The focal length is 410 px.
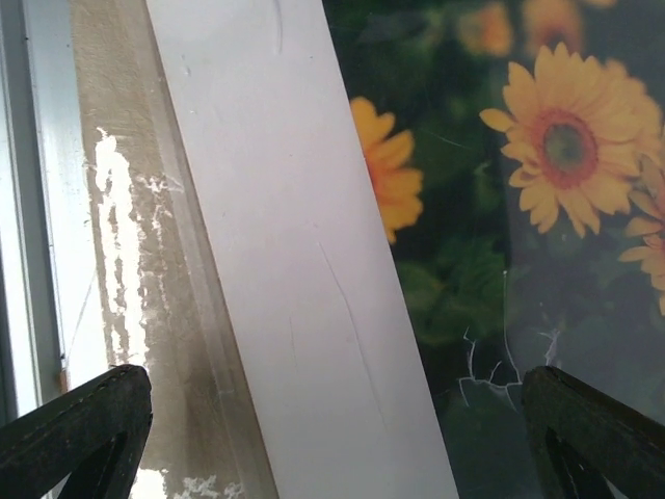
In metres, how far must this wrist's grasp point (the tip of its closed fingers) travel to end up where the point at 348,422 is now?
0.036

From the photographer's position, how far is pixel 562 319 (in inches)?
5.17

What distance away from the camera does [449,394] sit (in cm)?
12.6

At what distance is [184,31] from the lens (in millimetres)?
124

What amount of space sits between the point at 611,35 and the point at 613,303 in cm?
9.1

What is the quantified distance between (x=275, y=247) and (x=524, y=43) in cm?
10.6

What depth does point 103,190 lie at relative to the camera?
12.0cm

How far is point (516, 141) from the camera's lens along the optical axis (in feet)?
0.434

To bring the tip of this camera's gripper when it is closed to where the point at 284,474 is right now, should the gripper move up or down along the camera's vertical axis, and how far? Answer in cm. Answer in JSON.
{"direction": "down", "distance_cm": 3.5}

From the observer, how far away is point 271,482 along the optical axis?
0.397ft

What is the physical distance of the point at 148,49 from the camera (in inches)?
4.85

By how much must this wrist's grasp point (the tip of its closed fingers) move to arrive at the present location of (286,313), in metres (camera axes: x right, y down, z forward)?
(-0.015, -0.013, 0.029)

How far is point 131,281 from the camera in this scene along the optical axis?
0.119m

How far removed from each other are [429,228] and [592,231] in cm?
5.7

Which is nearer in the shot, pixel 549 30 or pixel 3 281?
pixel 3 281

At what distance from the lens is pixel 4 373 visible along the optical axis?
0.113 m

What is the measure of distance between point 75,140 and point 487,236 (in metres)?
0.130

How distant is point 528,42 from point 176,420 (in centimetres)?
16.4

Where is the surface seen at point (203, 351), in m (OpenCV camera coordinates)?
(-0.039, 0.031, 0.121)

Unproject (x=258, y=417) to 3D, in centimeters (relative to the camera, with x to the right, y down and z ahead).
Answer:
(-2.2, 5.1, 12.2)

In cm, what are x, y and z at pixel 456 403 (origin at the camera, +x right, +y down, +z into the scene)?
(3.9, 4.9, 12.6)

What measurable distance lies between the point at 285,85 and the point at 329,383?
93mm

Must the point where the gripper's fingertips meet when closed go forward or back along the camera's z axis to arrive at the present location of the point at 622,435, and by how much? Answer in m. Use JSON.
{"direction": "back", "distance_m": 0.033}
